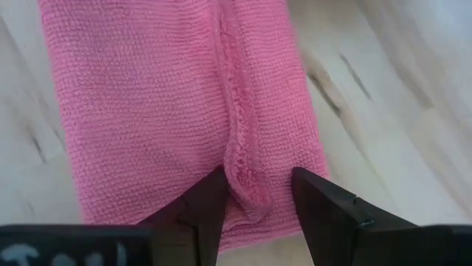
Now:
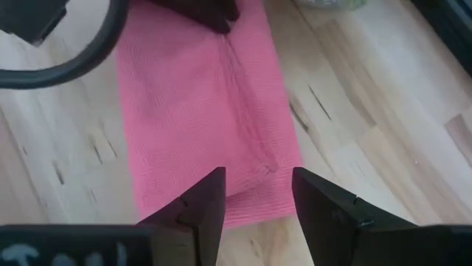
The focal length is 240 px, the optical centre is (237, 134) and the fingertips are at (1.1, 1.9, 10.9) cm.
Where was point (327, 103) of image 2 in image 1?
[366, 77]
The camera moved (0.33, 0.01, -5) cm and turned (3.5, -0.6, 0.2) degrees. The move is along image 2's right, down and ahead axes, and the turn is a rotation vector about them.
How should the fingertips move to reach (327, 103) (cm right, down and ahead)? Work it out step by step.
Match in image 1: (366, 77)
Lens distortion: small
With the camera's turn undone = (366, 77) rotated by (-3.5, 0.6, -0.2) degrees = (367, 92)
Shift in x = 367 − 327 = 40 px
Pixels from centre = 367 − 237 = 130 px
Depth = (focal length × move right − pixels from centre × move ahead) ÷ shift = (240 × 0.33 − 130 × (-5)) ÷ 40 = (79.2 − (-650)) ÷ 40 = 729.2 ÷ 40 = 18.2 cm
Right of the camera = (x − centre x) × depth ÷ focal length = (327 − 237) × 18.2 ÷ 240 = 6.8 cm
Down from the camera = (y − centre y) × depth ÷ focal length = (103 − 134) × 18.2 ÷ 240 = -2.4 cm
From the fingertips = (right, down, depth) − fingertips = (6.8, -2.4, 18.2) − (1.1, 1.9, 10.9) = (5.7, -4.3, 7.3) cm
Between the fingers? no
